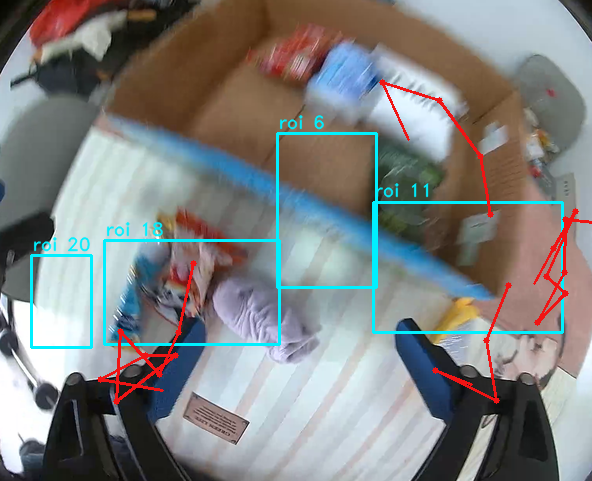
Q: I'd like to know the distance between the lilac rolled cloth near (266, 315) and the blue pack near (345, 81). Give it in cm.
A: Around 23.1 centimeters
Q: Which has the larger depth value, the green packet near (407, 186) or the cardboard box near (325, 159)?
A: The cardboard box
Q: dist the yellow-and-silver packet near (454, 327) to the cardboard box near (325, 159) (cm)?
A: Around 22.4 centimeters
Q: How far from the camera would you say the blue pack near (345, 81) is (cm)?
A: Around 19.9 centimeters
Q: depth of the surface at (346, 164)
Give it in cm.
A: Around 22.4 centimeters
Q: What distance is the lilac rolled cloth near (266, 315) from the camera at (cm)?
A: Around 18.5 centimeters
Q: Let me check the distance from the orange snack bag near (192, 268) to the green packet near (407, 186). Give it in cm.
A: Around 18.9 centimeters
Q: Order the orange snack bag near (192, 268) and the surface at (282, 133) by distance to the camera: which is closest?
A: The orange snack bag near (192, 268)
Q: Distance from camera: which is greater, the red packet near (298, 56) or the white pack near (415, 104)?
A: The red packet
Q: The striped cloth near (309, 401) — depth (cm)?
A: Around 20.9 centimeters
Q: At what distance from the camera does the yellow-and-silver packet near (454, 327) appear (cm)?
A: Around 20.8 centimeters
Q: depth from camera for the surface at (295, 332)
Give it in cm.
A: Around 18.9 centimeters
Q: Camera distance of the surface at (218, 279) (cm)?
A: Around 21.4 centimeters
